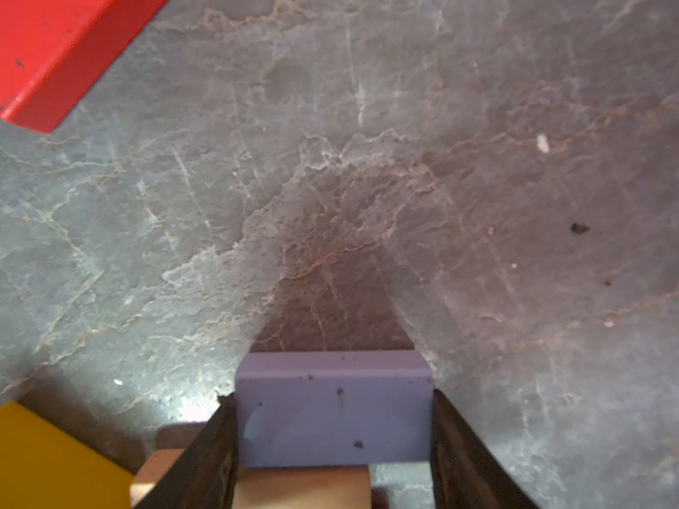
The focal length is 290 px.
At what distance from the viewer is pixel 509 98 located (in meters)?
0.097

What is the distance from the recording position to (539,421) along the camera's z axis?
0.108m

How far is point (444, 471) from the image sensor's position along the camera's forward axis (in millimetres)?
84

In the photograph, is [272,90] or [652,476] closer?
[272,90]

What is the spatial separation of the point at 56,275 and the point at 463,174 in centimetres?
14.2

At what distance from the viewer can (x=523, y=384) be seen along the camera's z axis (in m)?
0.107

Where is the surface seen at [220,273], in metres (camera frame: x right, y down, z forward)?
(-0.041, 0.006, 0.097)

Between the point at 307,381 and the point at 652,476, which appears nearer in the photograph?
the point at 307,381

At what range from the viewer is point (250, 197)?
9.5cm

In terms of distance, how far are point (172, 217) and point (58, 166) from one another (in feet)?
0.130

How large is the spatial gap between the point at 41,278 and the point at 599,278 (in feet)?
0.634

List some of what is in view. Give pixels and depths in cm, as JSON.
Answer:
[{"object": "pale lilac-blue block", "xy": [335, 414], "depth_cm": 8.7}, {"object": "yellow block", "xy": [14, 459], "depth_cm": 8.2}, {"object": "plain wooden block", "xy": [301, 488], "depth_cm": 9.0}]

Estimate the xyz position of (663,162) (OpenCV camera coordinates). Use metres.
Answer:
(0.112, -0.030, 0.103)

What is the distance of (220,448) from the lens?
0.077m

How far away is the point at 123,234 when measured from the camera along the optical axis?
0.093 meters

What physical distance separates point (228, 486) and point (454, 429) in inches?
2.63

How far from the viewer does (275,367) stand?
0.089 m
